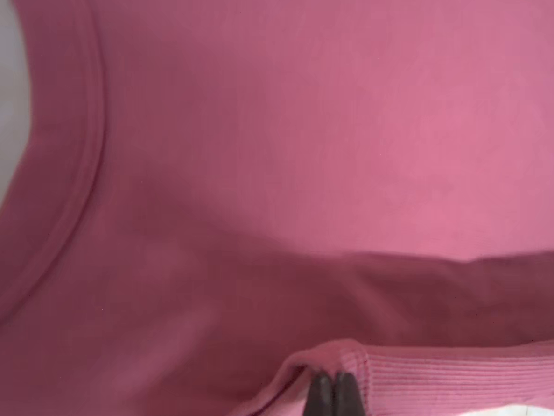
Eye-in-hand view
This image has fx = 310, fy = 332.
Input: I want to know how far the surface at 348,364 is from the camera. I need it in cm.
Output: That's 10.1 centimeters.
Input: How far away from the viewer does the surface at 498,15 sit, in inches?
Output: Somewhere near 6.8 inches.
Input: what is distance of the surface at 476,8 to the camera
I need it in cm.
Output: The camera is 16.7 centimeters from the surface at 476,8.
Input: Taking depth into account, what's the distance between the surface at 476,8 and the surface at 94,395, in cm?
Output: Straight line: 25.0 centimeters.
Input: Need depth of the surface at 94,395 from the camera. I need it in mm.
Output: It's about 120 millimeters away.
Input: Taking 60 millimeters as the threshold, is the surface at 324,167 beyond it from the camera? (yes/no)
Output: yes
